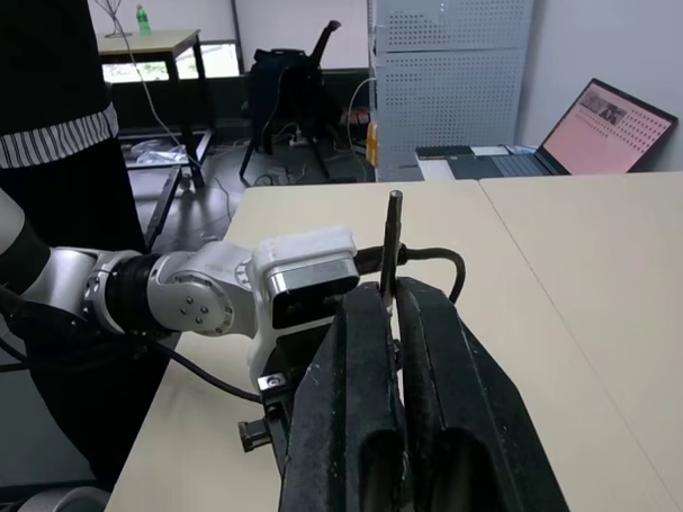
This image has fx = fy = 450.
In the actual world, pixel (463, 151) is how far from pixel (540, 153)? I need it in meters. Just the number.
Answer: 0.205
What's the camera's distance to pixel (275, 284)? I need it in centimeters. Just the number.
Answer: 18.6
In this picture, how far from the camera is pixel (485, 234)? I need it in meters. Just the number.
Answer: 0.602
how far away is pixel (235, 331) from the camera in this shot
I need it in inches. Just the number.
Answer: 11.8
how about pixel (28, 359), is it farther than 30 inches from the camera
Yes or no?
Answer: no
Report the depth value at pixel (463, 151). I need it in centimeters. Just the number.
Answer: 122.0
